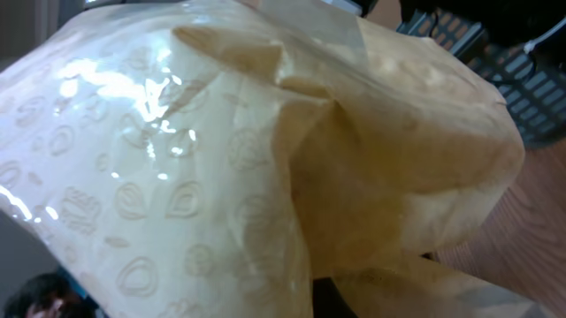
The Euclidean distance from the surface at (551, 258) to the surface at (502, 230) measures 7.9 cm.
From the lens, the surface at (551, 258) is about 40.4 cm away.
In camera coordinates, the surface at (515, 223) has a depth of 46.9 cm.
